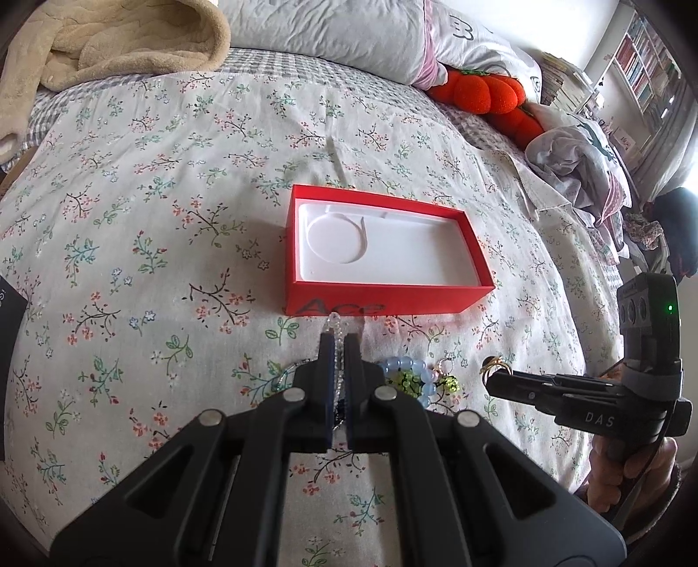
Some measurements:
Question: Depth reading at pixel (191, 194)?
a: 155.1 cm
b: 23.6 cm
c: 82.7 cm
d: 44.1 cm
Answer: b: 23.6 cm

Question: How far from the camera would you say pixel (424, 362) is?
a: 20.7 cm
b: 5.6 cm
c: 10.8 cm
Answer: a: 20.7 cm

Question: In this picture, how far from the camera is pixel (269, 286)?
a: 74.4 cm
b: 21.9 cm
c: 40.4 cm
Answer: b: 21.9 cm

Question: What is the depth value of pixel (350, 286)?
a: 8.1 cm
b: 12.0 cm
c: 17.6 cm
d: 5.5 cm
Answer: c: 17.6 cm

